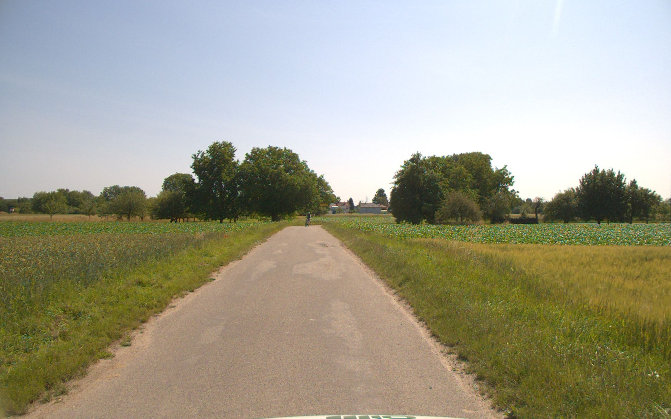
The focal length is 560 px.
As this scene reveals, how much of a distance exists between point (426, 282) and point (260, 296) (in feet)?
9.74

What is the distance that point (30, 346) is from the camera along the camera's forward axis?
6224 millimetres

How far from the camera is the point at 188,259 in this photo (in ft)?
51.2

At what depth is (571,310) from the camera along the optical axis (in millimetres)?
7160

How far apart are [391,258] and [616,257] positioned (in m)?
6.79

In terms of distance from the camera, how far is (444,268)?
461 inches

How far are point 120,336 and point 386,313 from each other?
371 cm

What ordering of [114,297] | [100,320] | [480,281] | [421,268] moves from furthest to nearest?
[421,268]
[480,281]
[114,297]
[100,320]

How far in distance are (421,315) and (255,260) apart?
1017 cm

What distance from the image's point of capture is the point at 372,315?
27.0 ft

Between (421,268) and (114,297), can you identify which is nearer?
(114,297)

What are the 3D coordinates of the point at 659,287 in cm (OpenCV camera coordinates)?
(561, 136, 993)

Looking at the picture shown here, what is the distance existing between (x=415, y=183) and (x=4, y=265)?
71.2 meters

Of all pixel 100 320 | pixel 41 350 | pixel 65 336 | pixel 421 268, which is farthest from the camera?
pixel 421 268

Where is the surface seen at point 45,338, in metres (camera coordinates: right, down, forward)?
(-3.49, 1.49, 6.68)

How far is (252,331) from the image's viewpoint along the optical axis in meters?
7.27

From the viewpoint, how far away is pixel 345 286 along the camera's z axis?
11.2 meters

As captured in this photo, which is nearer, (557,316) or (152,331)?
(557,316)

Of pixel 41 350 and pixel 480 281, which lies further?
pixel 480 281

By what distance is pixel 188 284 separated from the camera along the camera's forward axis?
11.1 metres

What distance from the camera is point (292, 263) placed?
1567cm

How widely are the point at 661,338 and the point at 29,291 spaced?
8267mm

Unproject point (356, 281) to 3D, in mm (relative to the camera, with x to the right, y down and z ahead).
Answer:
(321, 1529, 11966)
